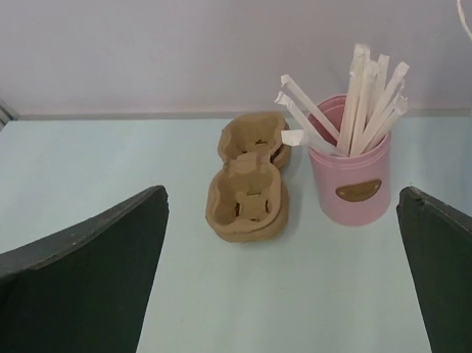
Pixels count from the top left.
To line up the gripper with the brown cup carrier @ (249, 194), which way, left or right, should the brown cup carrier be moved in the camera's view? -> right
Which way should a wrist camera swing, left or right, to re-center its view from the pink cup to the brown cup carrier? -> left
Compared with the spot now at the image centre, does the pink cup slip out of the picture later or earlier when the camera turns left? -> earlier
